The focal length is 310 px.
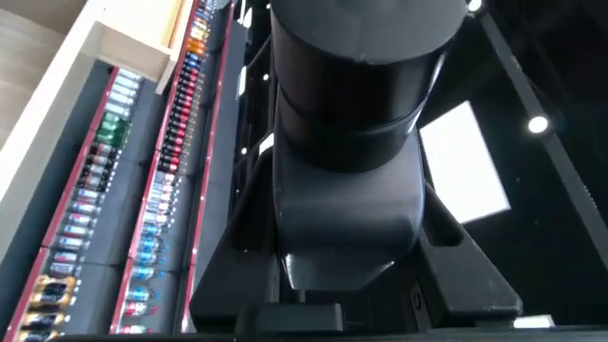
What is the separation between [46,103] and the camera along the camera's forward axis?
486 mm

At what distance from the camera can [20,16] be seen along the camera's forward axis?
693 mm

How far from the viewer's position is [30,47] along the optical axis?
672 millimetres

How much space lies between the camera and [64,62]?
0.535m

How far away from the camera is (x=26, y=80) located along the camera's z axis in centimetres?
63.0

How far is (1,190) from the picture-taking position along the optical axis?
1.353ft

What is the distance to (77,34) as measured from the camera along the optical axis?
0.575 meters

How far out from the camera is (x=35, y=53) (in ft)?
2.203
